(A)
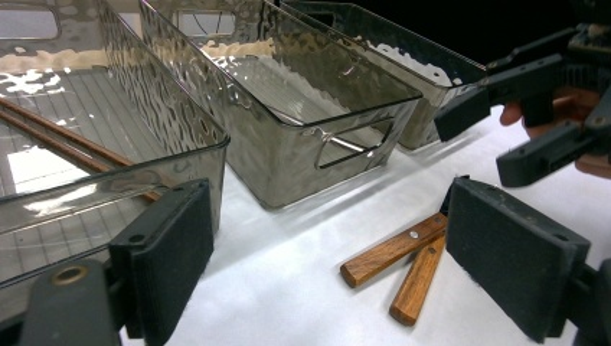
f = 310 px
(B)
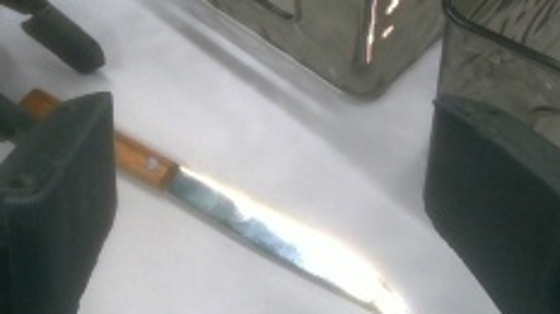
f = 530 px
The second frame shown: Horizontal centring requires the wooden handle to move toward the right.
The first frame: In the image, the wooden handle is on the right.
